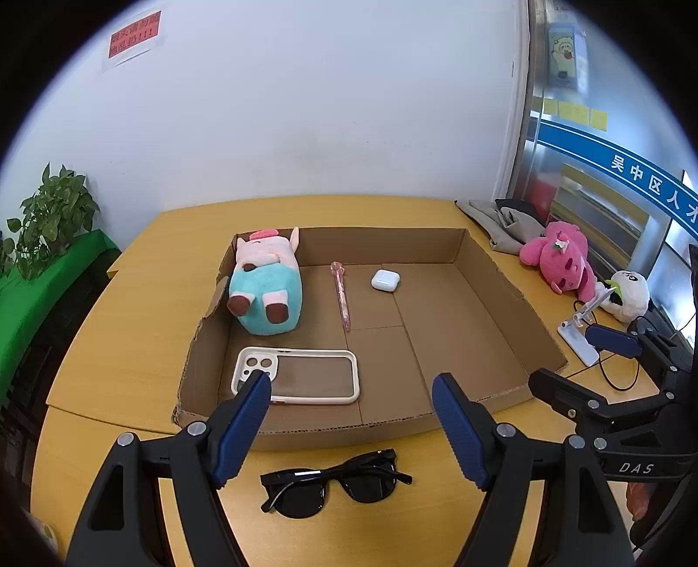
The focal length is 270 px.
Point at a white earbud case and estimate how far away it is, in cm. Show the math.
Location: (385, 279)
Endpoints: (372, 277), (398, 284)
Span in pixels = √((398 - 372)² + (284 - 277)²) = 27 px
Actual span ≈ 4.6 cm
Depth = focal length × actual span / span in pixels = 270 × 4.6 / 27 = 46.0 cm
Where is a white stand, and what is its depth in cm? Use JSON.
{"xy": [578, 336], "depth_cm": 38.7}
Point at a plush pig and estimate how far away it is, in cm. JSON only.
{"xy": [266, 284], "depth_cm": 31.0}
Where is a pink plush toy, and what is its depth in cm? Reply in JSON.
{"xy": [561, 260], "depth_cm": 46.7}
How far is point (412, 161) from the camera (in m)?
0.830
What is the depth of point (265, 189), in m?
0.819
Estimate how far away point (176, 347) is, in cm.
33.9
